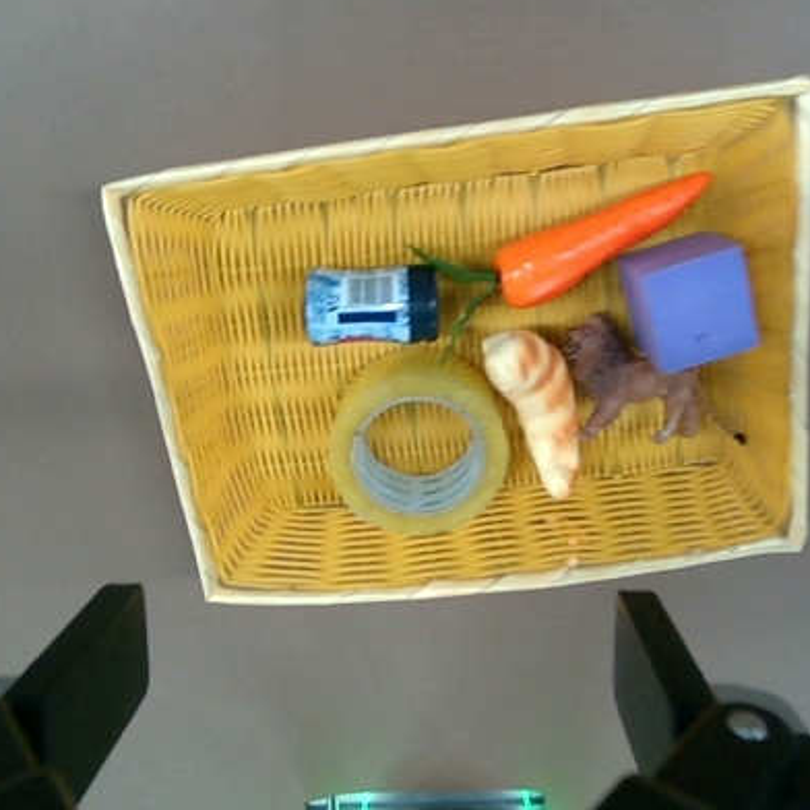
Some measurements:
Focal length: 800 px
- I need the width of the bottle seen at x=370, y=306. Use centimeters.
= 4.2
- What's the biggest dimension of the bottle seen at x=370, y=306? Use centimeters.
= 7.8
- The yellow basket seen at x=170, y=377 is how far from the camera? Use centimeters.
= 47.7
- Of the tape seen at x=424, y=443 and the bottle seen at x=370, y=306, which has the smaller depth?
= bottle
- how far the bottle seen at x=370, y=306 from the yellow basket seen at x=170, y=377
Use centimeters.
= 12.8
